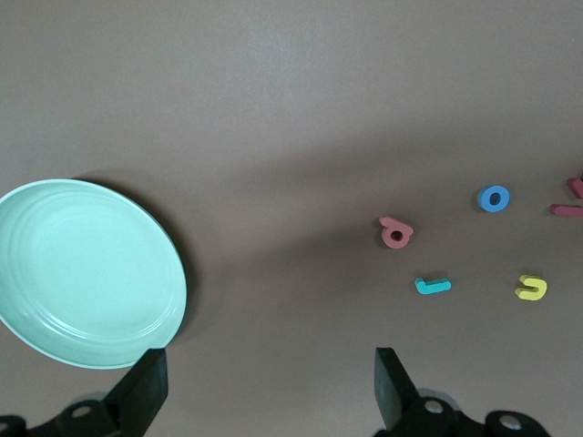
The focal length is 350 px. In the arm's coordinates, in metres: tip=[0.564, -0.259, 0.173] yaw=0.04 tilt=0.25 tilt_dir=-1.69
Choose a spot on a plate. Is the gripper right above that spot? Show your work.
Plate: pixel (94, 281)
Where the gripper would land: (290, 226)
Gap right in the image ≈ -0.198 m
Gap up in the image ≈ -0.055 m
Image right, in the arm's axes = (cos(yaw), sin(yaw)) = (cos(0.04), sin(0.04)) = (0.999, 0.040)
Image up, in the arm's axes = (-sin(yaw), cos(yaw)) = (-0.040, 0.999)
Move = gap right × image right + gap up × image up = -0.198 × (0.999, 0.040) + (-0.055) × (-0.040, 0.999) = (-0.196, -0.063) m
Target = tip + move = (0.564, -0.259) + (-0.196, -0.063) = (0.368, -0.322) m
Distance to move = √((-0.196)² + (-0.063)²) = 0.206 m
Lined up (within 0.02 m)? 0.206 ≥ 0.02, so no
